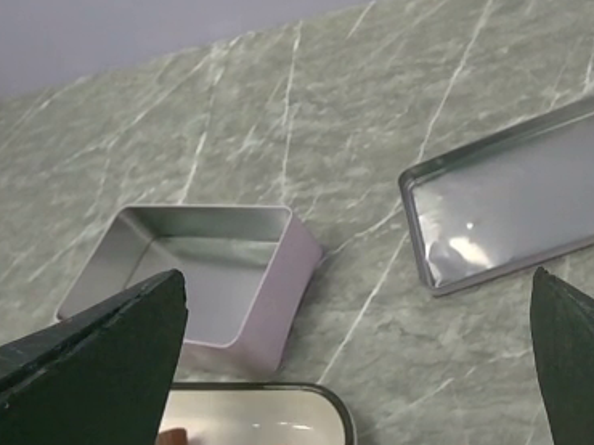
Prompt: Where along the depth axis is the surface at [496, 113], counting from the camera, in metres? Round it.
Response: 0.50 metres.

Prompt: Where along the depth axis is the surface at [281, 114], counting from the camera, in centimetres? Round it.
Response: The surface at [281, 114] sits about 63 centimetres away.

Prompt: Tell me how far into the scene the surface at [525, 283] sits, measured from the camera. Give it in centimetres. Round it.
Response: Maybe 39 centimetres.

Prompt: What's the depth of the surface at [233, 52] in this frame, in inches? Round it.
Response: Estimated at 30 inches.

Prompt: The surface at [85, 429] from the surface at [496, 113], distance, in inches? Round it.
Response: Just about 18 inches.

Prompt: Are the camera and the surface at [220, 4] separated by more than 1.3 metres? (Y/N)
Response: N

